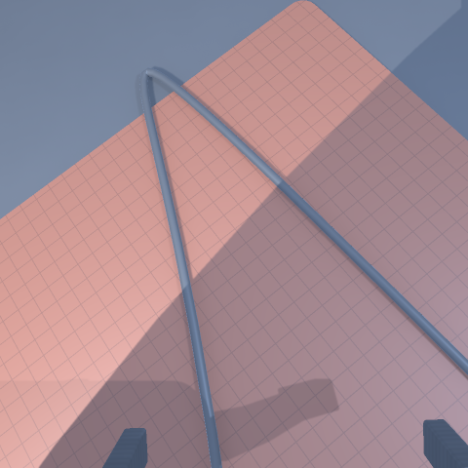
Work out how much the end effector should move sideways and vertically to point at the spot at pixel column 387, row 318. Reply in plain English.
That's 6 centimetres right and 3 centimetres up.

Which way to the spot at pixel column 34, row 31 from the tool tip, left or right? Reply in plain English.
I'd say left.

How far off is the spot at pixel column 18, row 175 from the hand's fingertips? Reply in plain English.
About 25 centimetres.

how much up/down does the arm need to go, in the gripper's frame, to face the spot at pixel column 34, row 31 straight on
Reply in plain English.
Should be 23 centimetres up.

Still short of the spot at pixel column 387, row 318 after the jaws advance 3 centimetres straight ahead? Yes or no?
yes

Along the approach axis only, how far from the fingertips to the spot at pixel column 34, row 31? Reply in plain English.
16 centimetres from the fingertips.

